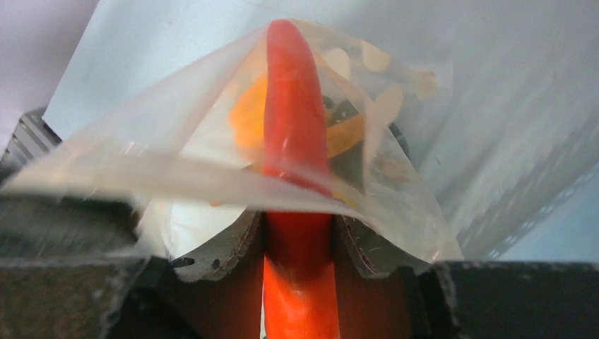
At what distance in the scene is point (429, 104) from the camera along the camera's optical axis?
264mm

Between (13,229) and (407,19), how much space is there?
30.9 centimetres

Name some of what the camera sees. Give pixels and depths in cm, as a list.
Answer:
- red pepper [293,141]: 11.2 cm

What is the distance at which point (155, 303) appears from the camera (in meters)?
0.039

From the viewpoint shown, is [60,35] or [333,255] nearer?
[333,255]

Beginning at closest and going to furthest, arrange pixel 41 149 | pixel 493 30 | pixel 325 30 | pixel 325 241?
pixel 325 241
pixel 493 30
pixel 325 30
pixel 41 149

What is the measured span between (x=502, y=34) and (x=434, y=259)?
19.3 centimetres

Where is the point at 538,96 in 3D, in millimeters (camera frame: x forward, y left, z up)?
(234, -184, 58)

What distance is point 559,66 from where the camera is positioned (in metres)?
0.231

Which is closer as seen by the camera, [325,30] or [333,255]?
[333,255]

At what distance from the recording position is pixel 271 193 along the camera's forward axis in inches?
4.65

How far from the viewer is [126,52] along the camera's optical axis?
0.433m

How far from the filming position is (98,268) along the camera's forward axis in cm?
3.4

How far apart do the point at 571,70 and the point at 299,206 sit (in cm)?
25.0

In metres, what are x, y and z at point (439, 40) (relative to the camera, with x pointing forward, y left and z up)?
(0.268, -0.122, 0.116)

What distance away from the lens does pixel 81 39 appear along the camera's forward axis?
482mm

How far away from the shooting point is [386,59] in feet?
0.931

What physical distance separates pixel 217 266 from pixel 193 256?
13 mm
